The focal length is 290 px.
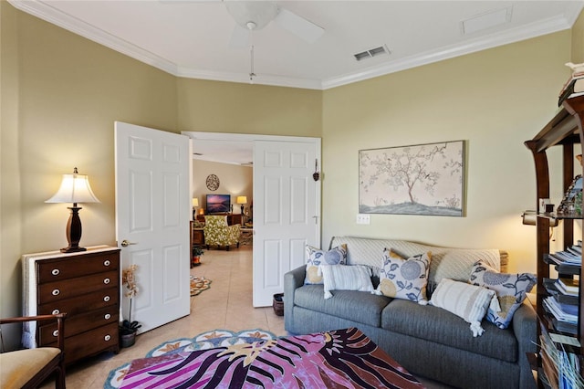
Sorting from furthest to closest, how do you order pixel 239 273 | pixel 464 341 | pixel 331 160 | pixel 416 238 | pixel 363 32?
pixel 239 273 → pixel 331 160 → pixel 416 238 → pixel 363 32 → pixel 464 341

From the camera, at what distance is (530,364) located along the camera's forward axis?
1.71 metres

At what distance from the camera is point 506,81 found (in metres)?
2.67

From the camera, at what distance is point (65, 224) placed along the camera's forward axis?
8.16 ft

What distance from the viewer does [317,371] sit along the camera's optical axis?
1.48 metres

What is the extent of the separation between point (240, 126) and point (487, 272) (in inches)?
118

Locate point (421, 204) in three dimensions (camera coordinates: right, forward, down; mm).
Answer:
(1388, 3086, 103)

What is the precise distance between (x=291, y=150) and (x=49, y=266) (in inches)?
104

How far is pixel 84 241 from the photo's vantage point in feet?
8.61

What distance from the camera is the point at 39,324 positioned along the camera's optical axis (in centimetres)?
205

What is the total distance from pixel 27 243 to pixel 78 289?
0.54 m

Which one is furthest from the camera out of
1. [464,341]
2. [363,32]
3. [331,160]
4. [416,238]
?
[331,160]

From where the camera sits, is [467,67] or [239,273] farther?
[239,273]

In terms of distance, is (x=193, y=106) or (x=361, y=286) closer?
(x=361, y=286)

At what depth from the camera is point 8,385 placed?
141 centimetres

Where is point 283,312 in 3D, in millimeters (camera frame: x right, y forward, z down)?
(-102, 3363, 1384)

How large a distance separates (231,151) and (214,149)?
66 centimetres

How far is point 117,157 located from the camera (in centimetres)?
274

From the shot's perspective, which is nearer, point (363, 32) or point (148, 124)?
point (363, 32)

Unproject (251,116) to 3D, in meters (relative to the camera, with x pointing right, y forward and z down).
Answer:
(-0.52, 3.67, -1.00)

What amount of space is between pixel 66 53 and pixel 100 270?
1904 mm

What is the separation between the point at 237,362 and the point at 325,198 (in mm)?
2555

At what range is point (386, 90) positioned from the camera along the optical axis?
3346 millimetres
